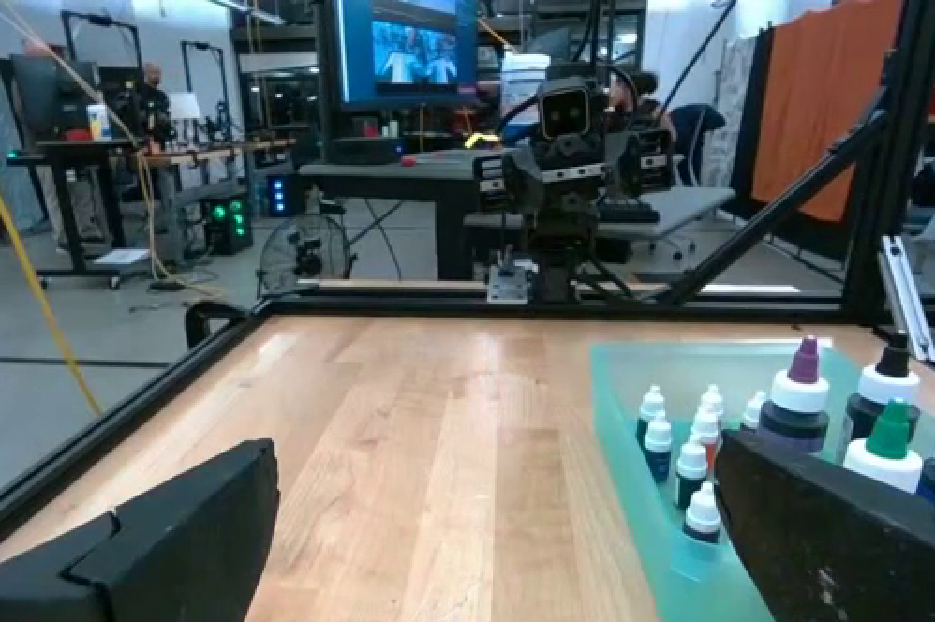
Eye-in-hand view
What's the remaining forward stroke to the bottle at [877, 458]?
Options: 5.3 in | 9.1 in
5.3 in
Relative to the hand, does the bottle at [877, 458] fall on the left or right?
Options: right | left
right
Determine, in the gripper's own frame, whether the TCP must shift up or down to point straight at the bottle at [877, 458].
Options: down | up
down
